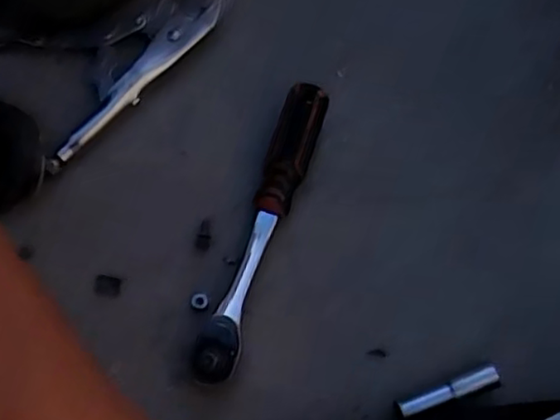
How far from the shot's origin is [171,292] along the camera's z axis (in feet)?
1.701

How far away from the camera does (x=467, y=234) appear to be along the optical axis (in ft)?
1.740

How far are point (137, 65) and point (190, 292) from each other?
201 mm

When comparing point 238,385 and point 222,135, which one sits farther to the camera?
point 222,135

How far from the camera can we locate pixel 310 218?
0.526 m

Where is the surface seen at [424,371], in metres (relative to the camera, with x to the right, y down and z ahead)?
(0.109, 0.121, 0.497)

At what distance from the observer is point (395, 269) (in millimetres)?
522

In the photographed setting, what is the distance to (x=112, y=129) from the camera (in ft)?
1.828

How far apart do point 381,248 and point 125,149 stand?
0.226m

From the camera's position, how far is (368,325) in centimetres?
51.2

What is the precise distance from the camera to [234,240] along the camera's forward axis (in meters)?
0.535

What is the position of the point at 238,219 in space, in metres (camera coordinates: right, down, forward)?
(-0.034, 0.007, 0.539)

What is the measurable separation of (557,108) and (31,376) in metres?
0.507

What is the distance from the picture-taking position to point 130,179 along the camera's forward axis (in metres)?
0.545

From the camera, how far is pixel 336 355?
1.652ft

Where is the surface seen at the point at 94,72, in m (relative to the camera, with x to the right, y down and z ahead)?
(-0.158, -0.117, 0.567)

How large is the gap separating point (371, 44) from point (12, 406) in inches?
17.72

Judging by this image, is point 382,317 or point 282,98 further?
point 282,98

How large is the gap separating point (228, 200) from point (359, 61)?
167mm

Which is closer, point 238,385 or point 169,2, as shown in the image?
point 238,385

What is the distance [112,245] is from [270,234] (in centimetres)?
12.7
